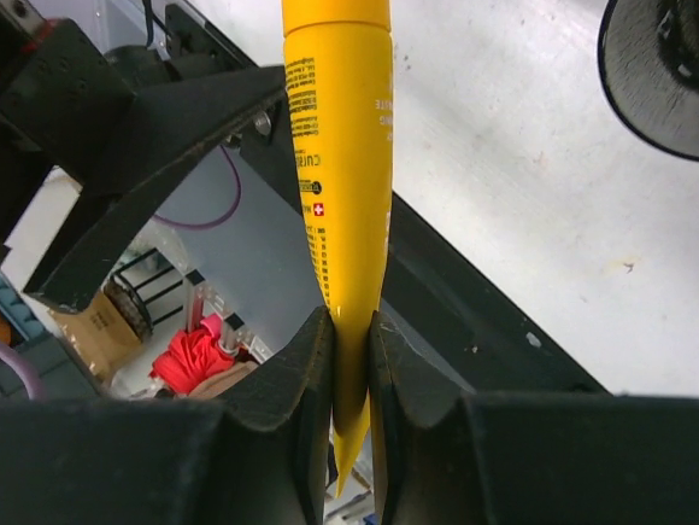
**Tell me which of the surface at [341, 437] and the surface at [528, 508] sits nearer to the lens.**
the surface at [528, 508]

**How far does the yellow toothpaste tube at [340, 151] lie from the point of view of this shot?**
119 mm

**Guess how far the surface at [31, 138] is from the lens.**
173 mm

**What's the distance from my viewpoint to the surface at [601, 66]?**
168 mm

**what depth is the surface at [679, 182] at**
292 mm

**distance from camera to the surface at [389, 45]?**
121 mm

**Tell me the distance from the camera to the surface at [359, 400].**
136 mm

